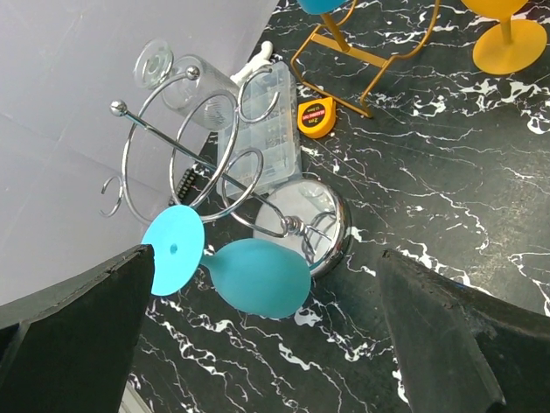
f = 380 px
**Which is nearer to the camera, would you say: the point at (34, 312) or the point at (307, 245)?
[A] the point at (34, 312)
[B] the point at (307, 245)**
A

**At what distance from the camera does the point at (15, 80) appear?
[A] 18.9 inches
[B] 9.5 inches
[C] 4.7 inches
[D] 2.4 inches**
A

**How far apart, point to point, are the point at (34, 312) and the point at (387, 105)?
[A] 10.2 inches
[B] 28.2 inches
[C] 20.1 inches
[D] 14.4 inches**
C

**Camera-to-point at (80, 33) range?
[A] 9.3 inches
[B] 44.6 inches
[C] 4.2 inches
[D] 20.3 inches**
D

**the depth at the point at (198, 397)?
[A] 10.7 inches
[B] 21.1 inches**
B

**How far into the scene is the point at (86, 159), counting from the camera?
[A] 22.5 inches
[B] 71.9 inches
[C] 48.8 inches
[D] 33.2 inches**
A

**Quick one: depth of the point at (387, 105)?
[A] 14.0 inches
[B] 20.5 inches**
B

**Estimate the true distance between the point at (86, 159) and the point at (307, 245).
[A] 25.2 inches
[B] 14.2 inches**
B

